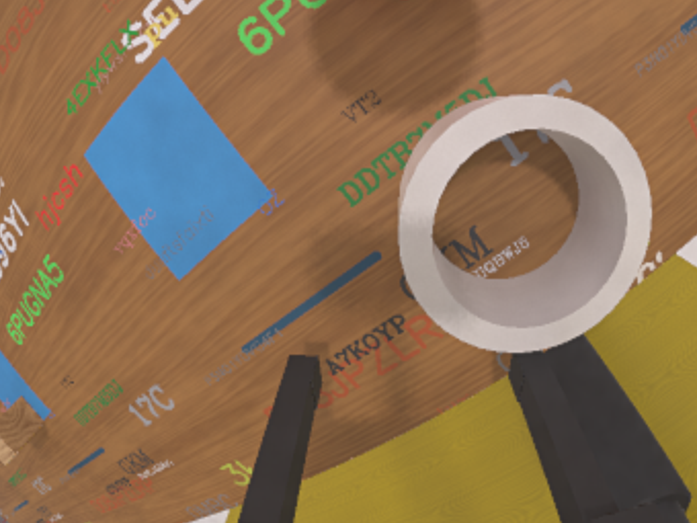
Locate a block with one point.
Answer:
(13, 429)

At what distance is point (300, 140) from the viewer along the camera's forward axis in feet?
0.601

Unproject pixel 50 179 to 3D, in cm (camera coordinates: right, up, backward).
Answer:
(-18.2, 4.5, -20.7)

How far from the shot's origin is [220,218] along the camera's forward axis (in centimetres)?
20.2

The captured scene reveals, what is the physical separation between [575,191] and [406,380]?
5.21 inches

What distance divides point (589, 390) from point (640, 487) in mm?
134

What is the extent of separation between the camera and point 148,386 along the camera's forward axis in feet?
0.825

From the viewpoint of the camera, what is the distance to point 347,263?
20.2cm

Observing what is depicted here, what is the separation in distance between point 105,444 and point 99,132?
247mm

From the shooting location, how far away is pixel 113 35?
173mm

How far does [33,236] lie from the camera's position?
223mm

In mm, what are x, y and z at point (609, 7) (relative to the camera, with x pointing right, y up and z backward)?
(119, 117, -141)

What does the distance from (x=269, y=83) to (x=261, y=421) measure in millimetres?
195

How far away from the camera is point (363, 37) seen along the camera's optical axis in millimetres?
163

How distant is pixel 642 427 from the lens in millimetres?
300
